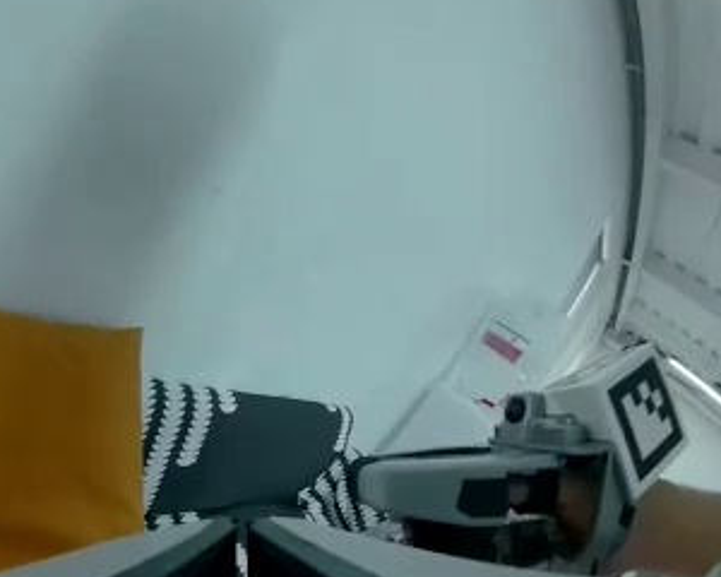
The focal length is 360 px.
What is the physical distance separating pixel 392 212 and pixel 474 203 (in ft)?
1.213

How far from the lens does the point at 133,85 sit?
1.299 feet

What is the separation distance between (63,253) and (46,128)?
175 millimetres

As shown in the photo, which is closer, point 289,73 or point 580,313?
point 289,73

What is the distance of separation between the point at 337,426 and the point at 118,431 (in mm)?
743

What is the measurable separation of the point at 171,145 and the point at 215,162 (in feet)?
0.248

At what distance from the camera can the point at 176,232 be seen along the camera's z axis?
0.523 metres

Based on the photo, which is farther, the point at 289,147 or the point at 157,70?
the point at 289,147

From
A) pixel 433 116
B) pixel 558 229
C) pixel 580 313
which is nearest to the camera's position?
pixel 433 116

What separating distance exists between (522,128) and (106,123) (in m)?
1.190

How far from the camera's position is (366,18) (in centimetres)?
62.1

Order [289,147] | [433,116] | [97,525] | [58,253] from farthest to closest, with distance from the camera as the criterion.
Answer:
1. [433,116]
2. [289,147]
3. [58,253]
4. [97,525]

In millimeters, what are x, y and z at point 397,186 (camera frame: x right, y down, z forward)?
(89, -232, 859)

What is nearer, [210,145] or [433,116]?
[210,145]

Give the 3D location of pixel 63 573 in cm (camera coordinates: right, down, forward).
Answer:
(-5.8, 6.0, 4.4)

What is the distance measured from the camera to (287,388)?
88.5 centimetres

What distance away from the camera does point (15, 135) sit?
0.303 m

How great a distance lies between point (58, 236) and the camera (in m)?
0.386

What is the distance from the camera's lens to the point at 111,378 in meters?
0.409

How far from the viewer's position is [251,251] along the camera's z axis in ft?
2.112

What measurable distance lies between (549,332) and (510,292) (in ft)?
0.868

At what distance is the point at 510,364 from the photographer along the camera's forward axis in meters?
1.413

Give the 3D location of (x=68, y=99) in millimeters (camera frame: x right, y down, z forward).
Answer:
(-339, -257, 340)
